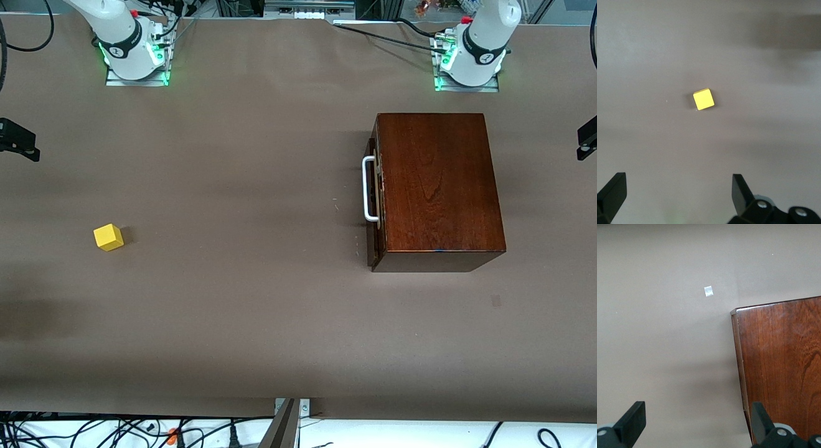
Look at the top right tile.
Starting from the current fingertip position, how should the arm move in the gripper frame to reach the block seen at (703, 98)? Right: 4.5 cm; up: 5.7 cm; forward: 37.0 cm.
